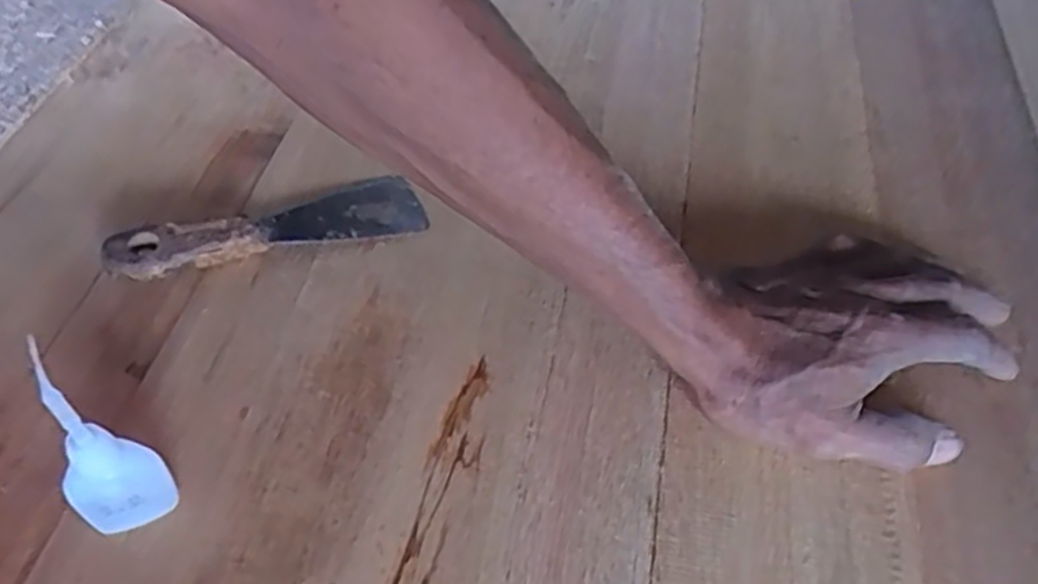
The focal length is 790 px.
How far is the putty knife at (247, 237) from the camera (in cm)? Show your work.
Edges: (100, 257), (421, 201)
Real size across the view ~ 17.6 cm
Size in the image = sqrt((421 - 100)**2 + (257 - 201)**2) = 326 px
Distance from the camera = focal length * real size / size in the image = 790 * 17.6 / 326 = 42.7 cm
